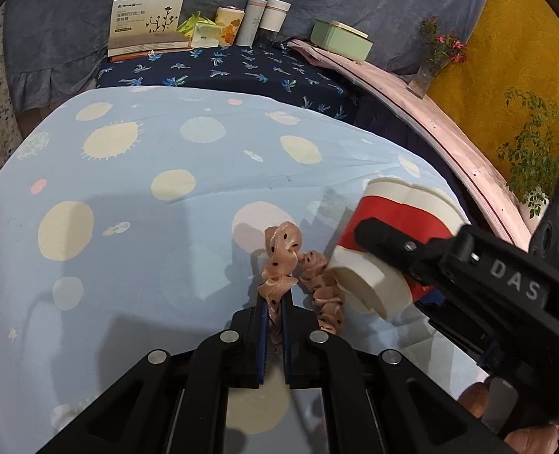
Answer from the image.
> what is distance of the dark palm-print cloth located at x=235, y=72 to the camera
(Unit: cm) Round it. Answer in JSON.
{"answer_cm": 42}
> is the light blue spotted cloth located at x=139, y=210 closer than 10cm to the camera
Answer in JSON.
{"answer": false}
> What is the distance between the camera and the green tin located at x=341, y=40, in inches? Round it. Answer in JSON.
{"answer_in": 23}
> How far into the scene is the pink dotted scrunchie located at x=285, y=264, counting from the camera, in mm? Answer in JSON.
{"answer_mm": 120}
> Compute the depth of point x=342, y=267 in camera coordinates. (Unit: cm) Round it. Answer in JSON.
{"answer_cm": 12}
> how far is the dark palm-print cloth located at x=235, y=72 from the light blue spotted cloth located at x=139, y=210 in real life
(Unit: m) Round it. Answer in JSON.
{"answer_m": 0.43}
